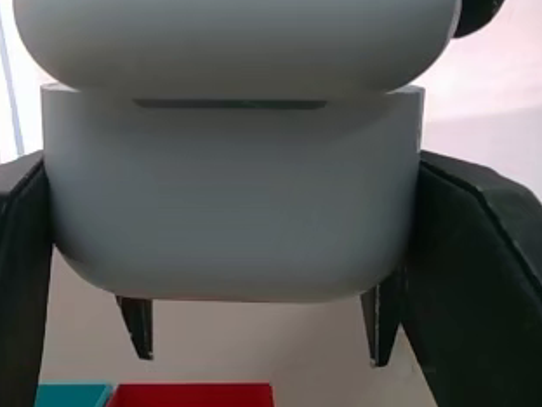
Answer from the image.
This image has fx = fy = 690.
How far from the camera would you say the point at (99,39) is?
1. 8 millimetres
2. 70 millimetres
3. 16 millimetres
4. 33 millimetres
2

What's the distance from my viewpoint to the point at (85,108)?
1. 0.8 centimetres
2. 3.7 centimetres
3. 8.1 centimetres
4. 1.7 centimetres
3

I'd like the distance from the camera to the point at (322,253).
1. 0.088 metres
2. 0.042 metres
1

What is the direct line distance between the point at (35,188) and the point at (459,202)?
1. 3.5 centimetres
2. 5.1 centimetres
2

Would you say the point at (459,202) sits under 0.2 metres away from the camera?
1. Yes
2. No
1

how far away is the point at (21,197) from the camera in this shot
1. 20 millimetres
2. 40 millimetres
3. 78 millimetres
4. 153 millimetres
3

